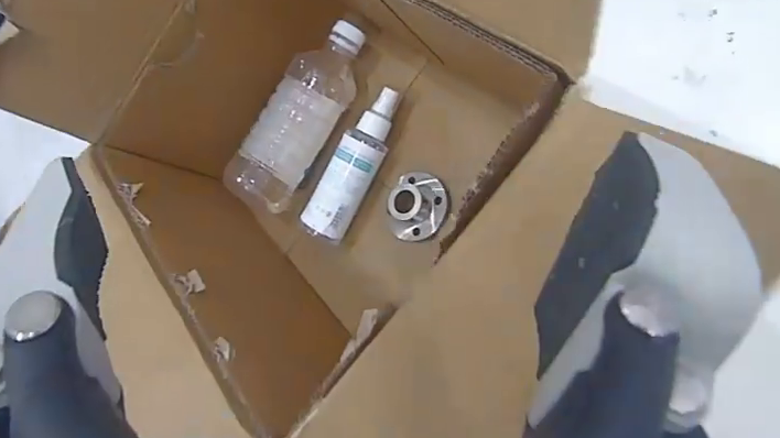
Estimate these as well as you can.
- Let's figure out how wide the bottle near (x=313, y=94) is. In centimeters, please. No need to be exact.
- 6 cm.
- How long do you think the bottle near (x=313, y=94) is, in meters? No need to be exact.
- 0.18 m.
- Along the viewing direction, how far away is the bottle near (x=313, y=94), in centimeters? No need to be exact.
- 47 cm.
